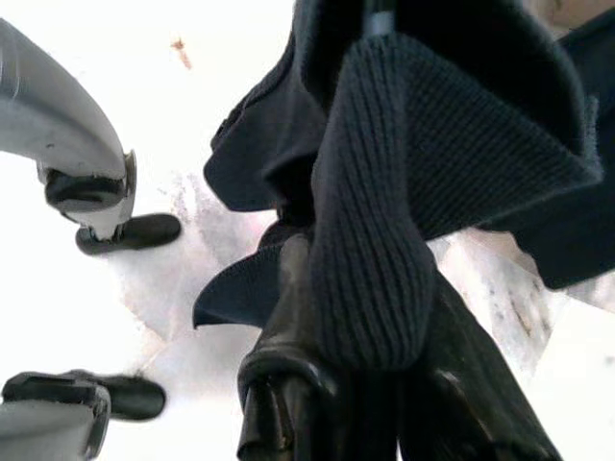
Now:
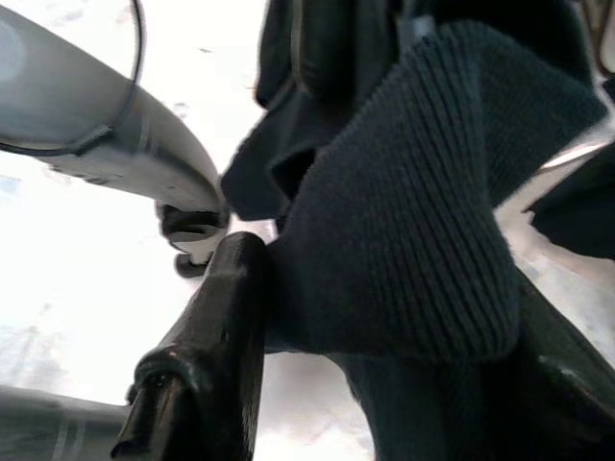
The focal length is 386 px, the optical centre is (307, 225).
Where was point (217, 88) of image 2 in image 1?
[111, 33]
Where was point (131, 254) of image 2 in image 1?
[7, 224]
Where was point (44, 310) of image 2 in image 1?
out of view
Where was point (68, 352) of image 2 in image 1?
out of view
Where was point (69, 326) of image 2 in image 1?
out of view
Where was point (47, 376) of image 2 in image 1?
out of view
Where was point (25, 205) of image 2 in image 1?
out of view
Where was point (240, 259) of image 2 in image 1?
on the gripper
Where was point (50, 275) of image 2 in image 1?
out of view
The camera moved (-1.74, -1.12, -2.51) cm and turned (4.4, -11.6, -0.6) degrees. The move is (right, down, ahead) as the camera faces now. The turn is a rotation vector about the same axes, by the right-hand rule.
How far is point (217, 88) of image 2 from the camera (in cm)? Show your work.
Same point in image 1: (111, 33)
Lens distortion: small
With the camera's turn undone = (111, 33) rotated by (-4.4, 11.6, 0.6) degrees = (207, 80)
Shift in x = 207 - 217 = -10 px
Pixels from centre = 207 - 307 = -100 px
Depth = (focal length · move right - pixels from centre · move ahead) / shift = (386 · (-1.74) - (-100) · (-2.51)) / (-10) = (-671.64 - 251) / (-10) = -922.64 / (-10) = 92.3 cm
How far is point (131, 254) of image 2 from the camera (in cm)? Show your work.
Same point in image 1: (7, 224)
Lens distortion: small
With the camera's turn undone = (7, 224) rotated by (-4.4, 11.6, 0.6) degrees = (116, 250)
Shift in x = 116 - 131 = -15 px
Pixels from centre = 116 - 307 = -191 px
Depth = (focal length · move right - pixels from centre · move ahead) / shift = (386 · (-1.74) - (-191) · (-2.51)) / (-15) = (-671.64 - 479.41) / (-15) = -1151.05 / (-15) = 76.7 cm
